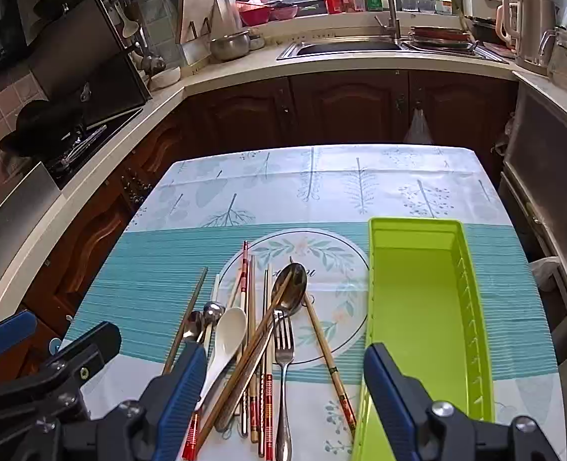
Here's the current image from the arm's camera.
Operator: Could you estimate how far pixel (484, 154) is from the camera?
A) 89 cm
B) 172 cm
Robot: A) 89 cm
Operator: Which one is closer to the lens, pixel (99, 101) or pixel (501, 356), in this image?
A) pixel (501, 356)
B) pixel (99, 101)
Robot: A) pixel (501, 356)
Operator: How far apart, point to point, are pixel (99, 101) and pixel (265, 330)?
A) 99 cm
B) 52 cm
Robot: A) 99 cm
